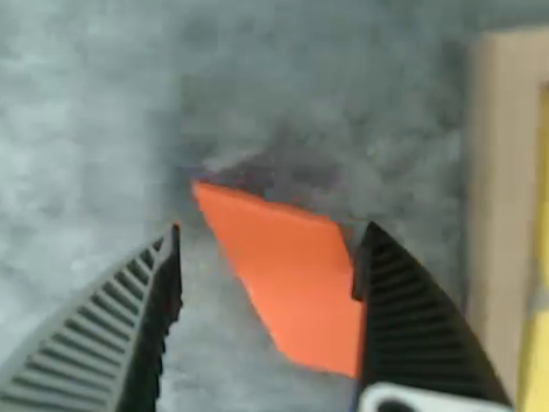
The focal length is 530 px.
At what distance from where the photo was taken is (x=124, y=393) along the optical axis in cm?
8.0

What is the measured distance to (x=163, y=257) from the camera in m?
0.110

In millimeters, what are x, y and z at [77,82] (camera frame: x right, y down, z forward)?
(-41, -26, 107)

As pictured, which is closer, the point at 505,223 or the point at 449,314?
the point at 449,314

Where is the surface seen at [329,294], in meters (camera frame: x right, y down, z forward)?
(0.013, 0.021, 0.127)

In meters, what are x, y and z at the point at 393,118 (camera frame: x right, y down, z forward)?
(0.026, -0.019, 0.118)

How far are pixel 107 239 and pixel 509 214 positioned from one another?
0.091m

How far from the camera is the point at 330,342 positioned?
0.132m

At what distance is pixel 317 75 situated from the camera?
11.2 cm

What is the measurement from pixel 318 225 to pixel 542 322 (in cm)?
6.0

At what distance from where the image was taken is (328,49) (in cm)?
11.1

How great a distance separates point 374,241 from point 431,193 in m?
0.019

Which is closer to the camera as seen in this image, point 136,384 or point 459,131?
point 136,384

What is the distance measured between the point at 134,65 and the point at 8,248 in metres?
0.053

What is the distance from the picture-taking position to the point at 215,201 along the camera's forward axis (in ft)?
0.378

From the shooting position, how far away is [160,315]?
0.105 metres

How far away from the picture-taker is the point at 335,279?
0.125 metres

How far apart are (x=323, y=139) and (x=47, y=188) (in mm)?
63

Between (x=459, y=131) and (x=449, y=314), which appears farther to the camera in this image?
(x=459, y=131)

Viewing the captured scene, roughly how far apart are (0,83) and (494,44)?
10.0cm

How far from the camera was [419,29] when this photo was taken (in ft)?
0.366
